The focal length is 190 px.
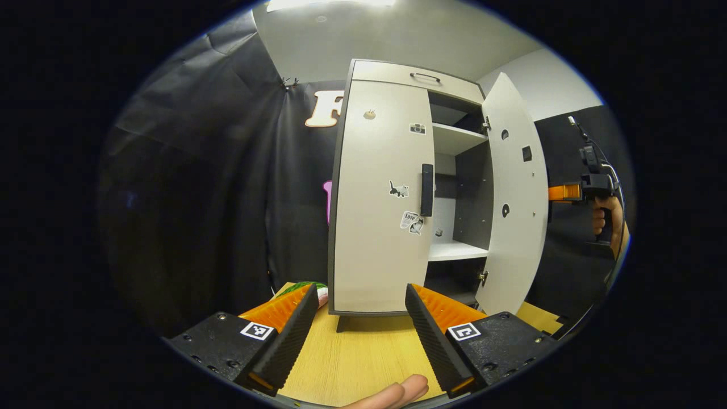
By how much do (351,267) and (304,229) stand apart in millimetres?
489

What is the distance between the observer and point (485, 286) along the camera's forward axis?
44.4 cm

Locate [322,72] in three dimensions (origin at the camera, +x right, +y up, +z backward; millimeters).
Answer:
(-265, 1000, -856)

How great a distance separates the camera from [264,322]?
0.074 m

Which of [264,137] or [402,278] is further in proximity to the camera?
[264,137]

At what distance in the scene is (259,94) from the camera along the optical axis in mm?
565

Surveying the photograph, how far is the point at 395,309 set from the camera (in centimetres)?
46.8

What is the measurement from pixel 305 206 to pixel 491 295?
877 millimetres

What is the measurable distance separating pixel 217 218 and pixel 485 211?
36.68 inches

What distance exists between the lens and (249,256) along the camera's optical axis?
0.686 m

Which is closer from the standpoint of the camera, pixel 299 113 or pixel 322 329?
pixel 322 329

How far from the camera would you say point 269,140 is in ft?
2.580

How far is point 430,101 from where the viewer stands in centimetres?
53.4

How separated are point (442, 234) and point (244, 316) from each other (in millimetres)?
815

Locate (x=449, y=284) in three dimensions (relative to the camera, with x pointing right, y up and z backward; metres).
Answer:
(0.340, -0.349, -0.599)

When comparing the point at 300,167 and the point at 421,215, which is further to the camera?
the point at 300,167

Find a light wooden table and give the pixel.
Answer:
[364,358]

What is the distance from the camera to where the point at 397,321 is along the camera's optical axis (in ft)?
1.780
